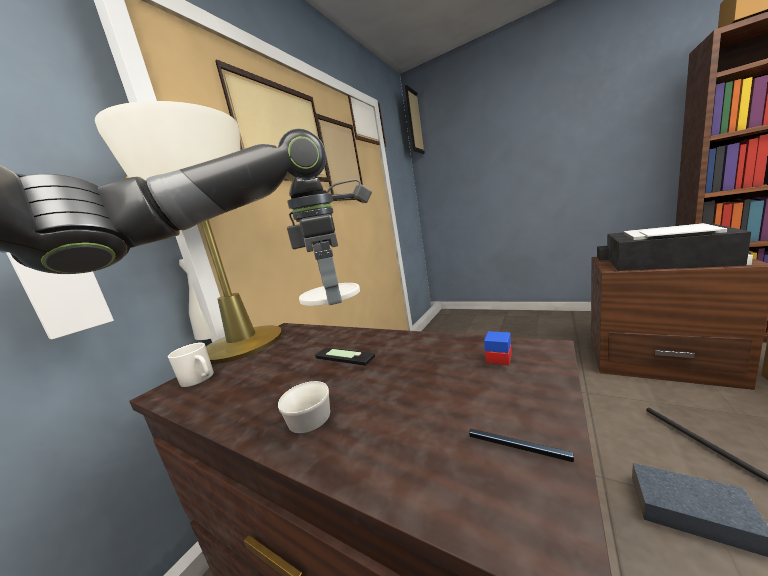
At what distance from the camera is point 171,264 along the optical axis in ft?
3.741

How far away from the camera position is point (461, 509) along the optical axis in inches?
13.59

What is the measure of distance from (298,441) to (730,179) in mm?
2794

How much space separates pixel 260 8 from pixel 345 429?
2143mm

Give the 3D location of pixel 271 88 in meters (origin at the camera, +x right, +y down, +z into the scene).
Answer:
(-0.561, -0.995, 1.392)

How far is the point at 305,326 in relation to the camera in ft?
3.660

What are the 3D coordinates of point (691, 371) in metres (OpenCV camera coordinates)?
(1.760, 0.478, 1.597)

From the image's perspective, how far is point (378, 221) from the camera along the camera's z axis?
2.235 metres

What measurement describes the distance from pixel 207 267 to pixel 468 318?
2.592m

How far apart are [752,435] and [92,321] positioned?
2602 millimetres

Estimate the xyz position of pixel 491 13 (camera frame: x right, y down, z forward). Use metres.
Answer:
(0.870, -2.221, 2.257)

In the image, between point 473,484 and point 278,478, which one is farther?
point 278,478

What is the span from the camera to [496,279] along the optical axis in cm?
310.3

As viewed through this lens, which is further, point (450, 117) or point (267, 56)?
point (450, 117)

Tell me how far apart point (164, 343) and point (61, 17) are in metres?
1.123

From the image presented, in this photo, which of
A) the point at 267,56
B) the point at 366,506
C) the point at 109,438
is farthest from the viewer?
the point at 267,56

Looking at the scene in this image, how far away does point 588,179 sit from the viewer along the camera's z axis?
8.097 feet

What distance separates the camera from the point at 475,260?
3.154m

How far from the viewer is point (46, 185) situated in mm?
295

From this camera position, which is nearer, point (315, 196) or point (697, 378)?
point (315, 196)

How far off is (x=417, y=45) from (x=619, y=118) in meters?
1.818

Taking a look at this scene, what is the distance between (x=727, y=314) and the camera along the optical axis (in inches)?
57.37

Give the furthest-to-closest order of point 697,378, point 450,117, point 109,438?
1. point 450,117
2. point 697,378
3. point 109,438
